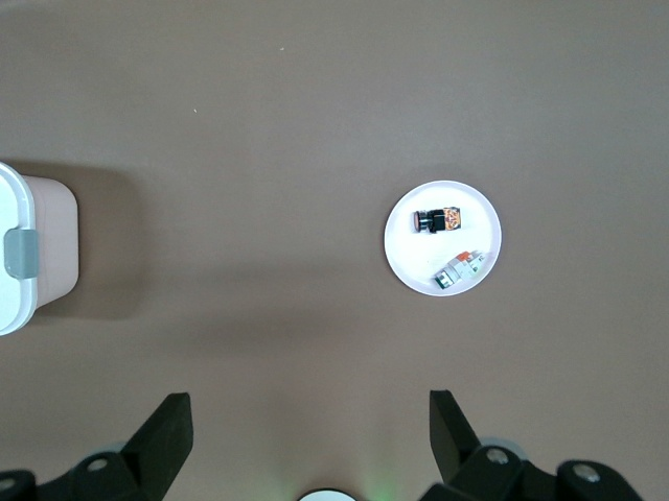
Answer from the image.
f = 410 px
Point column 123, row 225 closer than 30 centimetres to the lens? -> no
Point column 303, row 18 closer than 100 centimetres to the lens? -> yes
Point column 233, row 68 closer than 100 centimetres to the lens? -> yes
